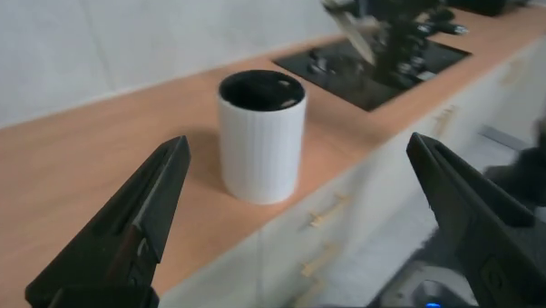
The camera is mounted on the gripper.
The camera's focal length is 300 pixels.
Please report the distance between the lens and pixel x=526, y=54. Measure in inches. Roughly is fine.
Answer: 54 in
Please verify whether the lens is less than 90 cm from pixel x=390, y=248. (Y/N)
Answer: N
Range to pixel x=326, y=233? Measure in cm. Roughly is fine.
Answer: 85 cm
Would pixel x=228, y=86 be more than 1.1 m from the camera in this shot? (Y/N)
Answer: N
